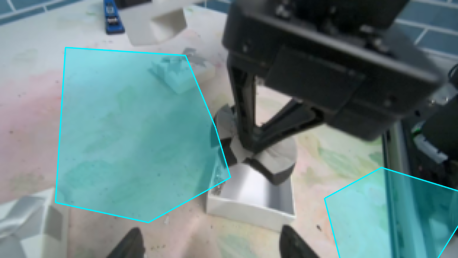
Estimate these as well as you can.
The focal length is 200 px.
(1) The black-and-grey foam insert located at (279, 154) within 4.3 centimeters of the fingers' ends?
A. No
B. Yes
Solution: A
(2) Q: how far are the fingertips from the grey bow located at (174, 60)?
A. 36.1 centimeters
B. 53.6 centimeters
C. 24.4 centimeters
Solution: C
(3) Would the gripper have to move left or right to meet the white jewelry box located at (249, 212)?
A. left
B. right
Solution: B
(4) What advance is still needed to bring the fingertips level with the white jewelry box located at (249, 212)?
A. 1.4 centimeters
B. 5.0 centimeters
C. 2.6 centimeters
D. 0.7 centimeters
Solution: B
